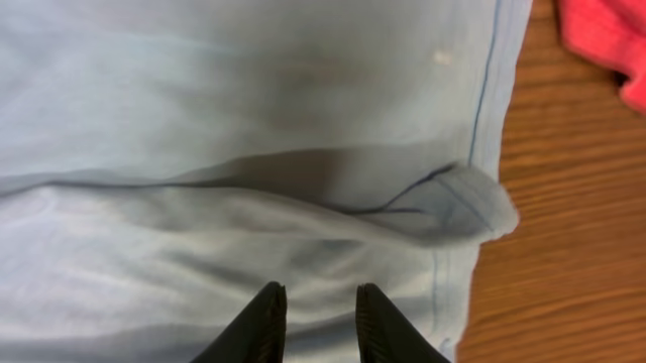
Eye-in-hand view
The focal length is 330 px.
further back: the surface at column 502, row 256 or the surface at column 242, row 340 = the surface at column 502, row 256
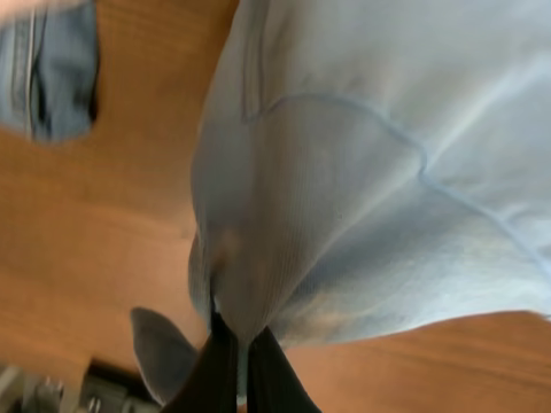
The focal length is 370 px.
further back: the surface at column 375, row 106 or the surface at column 67, row 366 = the surface at column 67, row 366
